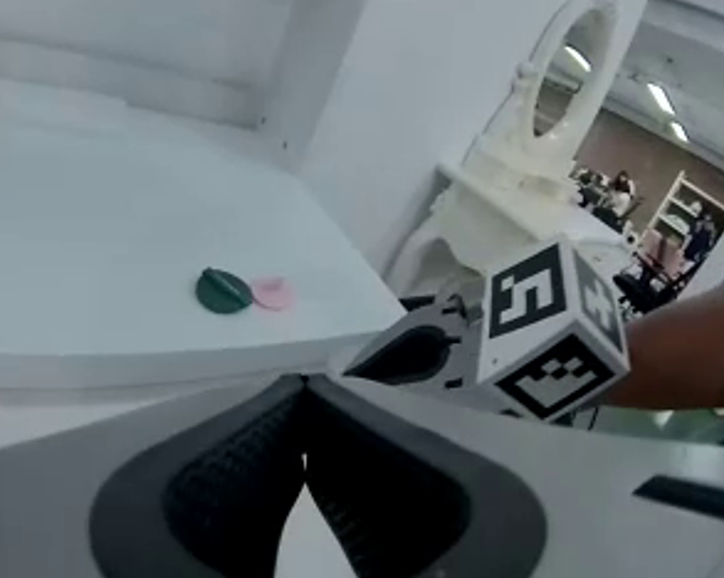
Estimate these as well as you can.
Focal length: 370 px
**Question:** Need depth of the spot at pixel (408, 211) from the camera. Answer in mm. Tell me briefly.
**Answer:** Approximately 1334 millimeters.

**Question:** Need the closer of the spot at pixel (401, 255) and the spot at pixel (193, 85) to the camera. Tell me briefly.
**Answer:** The spot at pixel (193, 85) is closer to the camera.

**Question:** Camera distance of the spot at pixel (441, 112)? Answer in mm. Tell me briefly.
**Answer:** Roughly 1084 millimeters.

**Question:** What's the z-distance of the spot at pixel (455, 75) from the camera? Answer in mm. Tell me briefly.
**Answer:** About 1009 millimeters.

